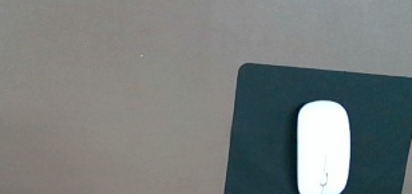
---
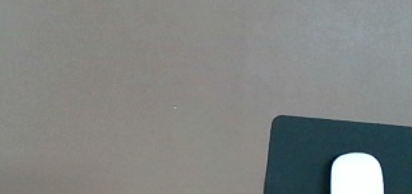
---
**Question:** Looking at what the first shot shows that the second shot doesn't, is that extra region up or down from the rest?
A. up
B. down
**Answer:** B. down

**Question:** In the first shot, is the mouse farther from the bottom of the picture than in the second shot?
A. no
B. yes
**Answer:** B. yes

